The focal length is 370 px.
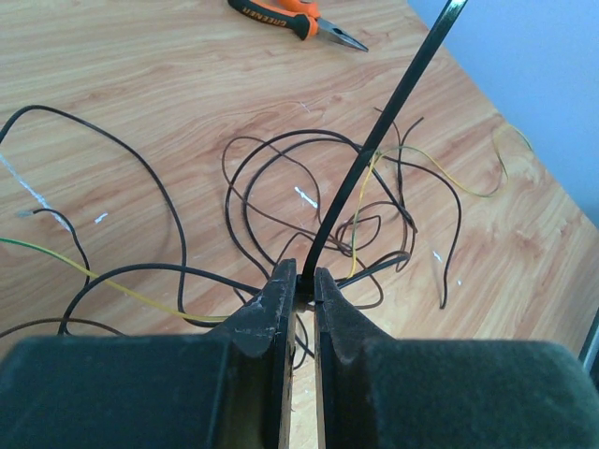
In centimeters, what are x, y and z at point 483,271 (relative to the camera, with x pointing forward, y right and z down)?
(37.2, 18.2, 4.5)

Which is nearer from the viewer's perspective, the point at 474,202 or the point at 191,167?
the point at 191,167

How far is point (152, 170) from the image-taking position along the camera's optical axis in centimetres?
26.5

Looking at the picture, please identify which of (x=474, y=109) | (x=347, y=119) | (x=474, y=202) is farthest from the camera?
(x=474, y=109)

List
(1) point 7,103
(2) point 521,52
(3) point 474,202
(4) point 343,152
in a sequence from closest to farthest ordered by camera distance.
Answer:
(1) point 7,103, (4) point 343,152, (3) point 474,202, (2) point 521,52

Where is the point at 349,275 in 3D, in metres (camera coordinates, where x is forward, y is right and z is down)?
(0.301, 0.036, 0.039)

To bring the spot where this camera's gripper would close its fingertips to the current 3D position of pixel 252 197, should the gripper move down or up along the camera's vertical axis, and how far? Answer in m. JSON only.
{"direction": "up", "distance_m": 0.043}

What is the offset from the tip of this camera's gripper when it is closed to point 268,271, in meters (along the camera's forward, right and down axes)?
(0.124, -0.027, 0.014)

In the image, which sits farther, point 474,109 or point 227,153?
point 474,109

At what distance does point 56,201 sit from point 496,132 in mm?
513

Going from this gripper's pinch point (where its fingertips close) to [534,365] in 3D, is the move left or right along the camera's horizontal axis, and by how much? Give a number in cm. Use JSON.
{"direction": "right", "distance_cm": 2.2}

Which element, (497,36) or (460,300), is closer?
(460,300)

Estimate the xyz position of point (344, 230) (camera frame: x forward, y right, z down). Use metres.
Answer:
(0.318, 0.034, 0.002)

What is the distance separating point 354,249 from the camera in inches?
12.37

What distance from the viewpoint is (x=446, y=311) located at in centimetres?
33.0

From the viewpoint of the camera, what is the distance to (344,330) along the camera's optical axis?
0.08 meters

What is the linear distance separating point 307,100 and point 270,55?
61 millimetres

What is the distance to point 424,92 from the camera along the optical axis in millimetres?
463

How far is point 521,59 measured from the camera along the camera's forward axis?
54.5 cm

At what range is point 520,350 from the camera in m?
0.03

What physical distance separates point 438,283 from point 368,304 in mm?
84

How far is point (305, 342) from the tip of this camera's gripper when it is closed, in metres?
0.13

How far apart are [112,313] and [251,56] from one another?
0.881ft

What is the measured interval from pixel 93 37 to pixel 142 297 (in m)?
0.22

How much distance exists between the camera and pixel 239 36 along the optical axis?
1.189ft

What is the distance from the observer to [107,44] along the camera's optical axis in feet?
0.97

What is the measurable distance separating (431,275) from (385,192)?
3.57 inches
